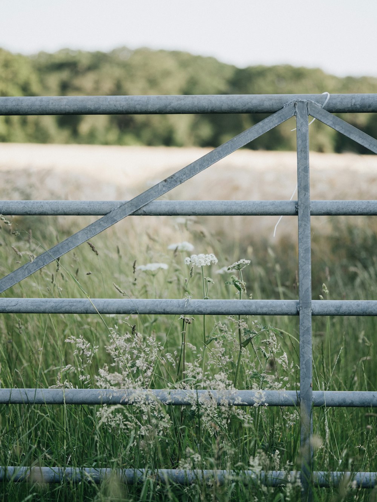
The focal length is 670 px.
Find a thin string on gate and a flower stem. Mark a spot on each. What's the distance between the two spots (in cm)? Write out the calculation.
Thin string on gate: pixel (296, 185), depth ≈ 183.3 cm
Flower stem: pixel (239, 340), depth ≈ 193.3 cm
Gap across the image ≈ 45.8 cm
Depth gap = 193.3 - 183.3 = 10.0 cm
Straight-line distance = √(gap across the image² + depth gap²) = √(45.8² + 10.0²) = 46.9 cm
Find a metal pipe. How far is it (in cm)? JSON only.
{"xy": [304, 291], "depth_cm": 174.4}
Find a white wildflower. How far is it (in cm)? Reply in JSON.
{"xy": [201, 259], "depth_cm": 187.9}
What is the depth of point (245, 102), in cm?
174.0
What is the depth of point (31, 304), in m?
1.783
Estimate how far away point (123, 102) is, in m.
1.763
